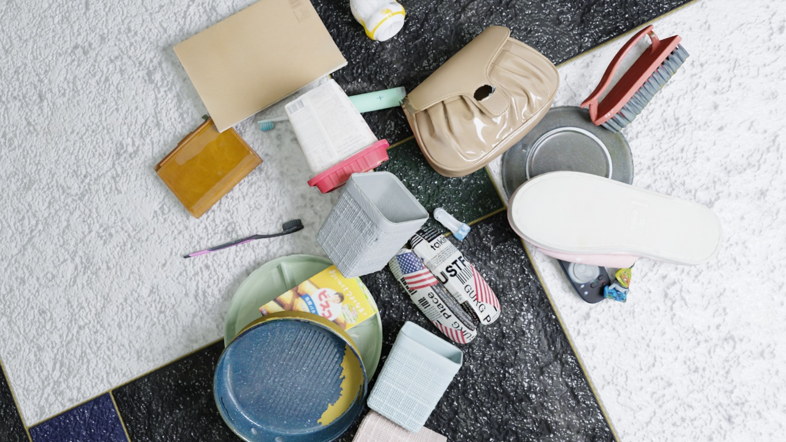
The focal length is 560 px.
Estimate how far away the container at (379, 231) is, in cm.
73.5
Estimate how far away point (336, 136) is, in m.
0.701
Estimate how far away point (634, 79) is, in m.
0.714
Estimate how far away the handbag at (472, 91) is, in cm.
75.2
